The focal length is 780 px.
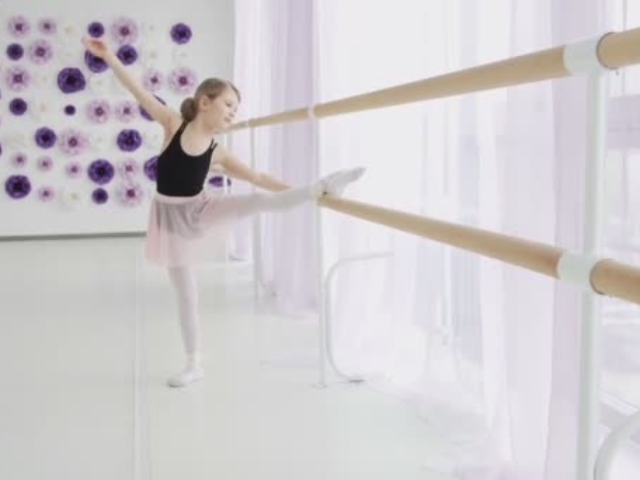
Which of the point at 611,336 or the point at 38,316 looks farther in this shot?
the point at 38,316

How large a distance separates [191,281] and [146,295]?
1332mm

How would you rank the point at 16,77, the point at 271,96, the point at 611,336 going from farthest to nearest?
the point at 16,77
the point at 271,96
the point at 611,336

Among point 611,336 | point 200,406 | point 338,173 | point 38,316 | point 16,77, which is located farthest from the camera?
point 16,77

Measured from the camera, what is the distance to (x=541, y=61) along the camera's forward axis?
950mm

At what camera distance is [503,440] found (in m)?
1.64

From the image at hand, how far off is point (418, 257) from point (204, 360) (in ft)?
2.79

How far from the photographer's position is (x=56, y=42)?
5611 millimetres

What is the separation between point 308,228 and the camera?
3183 mm

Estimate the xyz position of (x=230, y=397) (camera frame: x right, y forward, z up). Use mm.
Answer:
(-253, 2213, -449)

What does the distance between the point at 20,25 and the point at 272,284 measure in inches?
125

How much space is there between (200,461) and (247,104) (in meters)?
3.32

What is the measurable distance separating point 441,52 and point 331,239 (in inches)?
40.6

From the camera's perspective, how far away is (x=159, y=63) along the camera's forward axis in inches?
228

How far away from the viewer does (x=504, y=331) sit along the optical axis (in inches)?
62.6

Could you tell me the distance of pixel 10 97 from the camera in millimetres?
5609

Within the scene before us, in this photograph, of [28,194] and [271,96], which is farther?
[28,194]

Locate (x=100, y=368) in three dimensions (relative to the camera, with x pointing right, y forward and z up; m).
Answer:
(-0.71, 2.50, -0.41)

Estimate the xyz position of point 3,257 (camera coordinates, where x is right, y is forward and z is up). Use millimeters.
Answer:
(-2008, 4934, -111)

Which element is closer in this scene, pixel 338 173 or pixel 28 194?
pixel 338 173

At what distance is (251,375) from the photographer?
95.2 inches

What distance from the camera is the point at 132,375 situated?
2434mm

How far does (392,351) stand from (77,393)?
3.07 ft
